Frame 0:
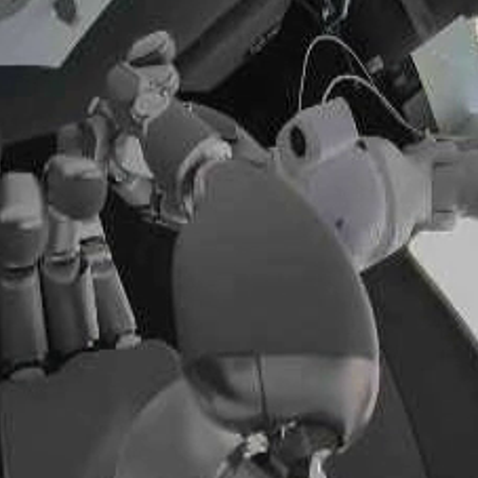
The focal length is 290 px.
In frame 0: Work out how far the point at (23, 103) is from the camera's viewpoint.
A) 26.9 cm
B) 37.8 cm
A
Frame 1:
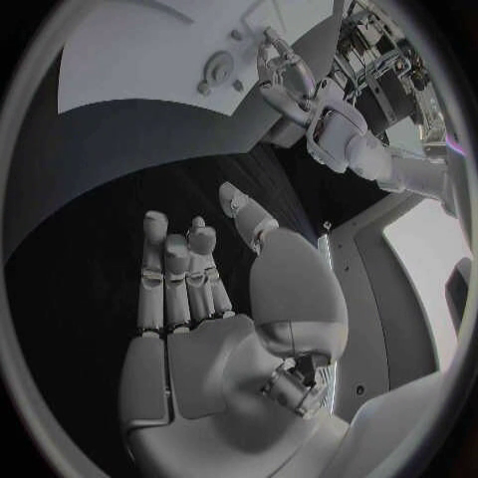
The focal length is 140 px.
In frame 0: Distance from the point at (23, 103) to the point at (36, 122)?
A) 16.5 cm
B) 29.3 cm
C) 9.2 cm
C
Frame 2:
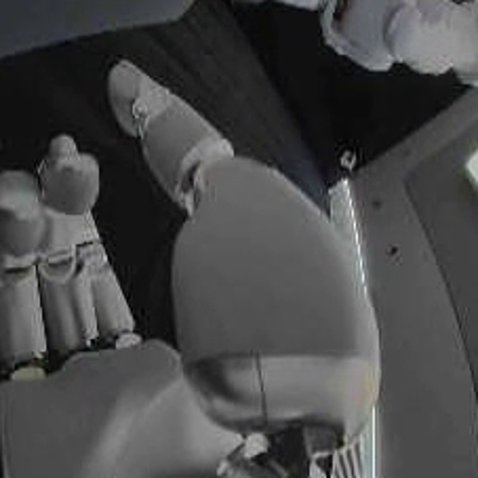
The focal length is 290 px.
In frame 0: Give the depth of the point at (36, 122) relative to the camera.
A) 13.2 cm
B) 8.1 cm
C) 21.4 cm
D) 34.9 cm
D
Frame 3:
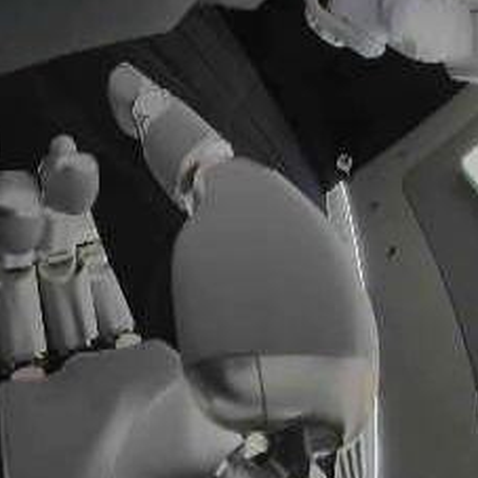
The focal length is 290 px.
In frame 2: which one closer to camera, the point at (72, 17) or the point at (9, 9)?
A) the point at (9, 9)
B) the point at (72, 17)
A
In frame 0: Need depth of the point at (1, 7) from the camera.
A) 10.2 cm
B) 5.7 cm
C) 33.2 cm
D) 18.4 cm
A
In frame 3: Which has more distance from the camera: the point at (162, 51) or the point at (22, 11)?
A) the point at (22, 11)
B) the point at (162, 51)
B
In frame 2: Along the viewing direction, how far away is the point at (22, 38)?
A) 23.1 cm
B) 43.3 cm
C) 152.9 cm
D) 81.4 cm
A
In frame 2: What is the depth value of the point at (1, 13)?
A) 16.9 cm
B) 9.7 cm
A
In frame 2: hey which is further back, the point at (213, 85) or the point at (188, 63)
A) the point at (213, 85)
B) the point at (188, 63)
A
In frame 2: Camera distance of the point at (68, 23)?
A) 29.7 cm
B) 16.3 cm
A
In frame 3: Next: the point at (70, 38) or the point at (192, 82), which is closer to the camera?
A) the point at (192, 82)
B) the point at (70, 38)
B
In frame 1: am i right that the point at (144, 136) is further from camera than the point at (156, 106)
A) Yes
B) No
A
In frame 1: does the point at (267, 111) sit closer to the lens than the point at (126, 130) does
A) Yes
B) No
B
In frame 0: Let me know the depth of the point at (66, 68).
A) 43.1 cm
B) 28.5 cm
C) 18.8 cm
B
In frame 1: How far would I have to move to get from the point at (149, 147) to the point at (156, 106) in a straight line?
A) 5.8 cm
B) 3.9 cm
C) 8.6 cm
C
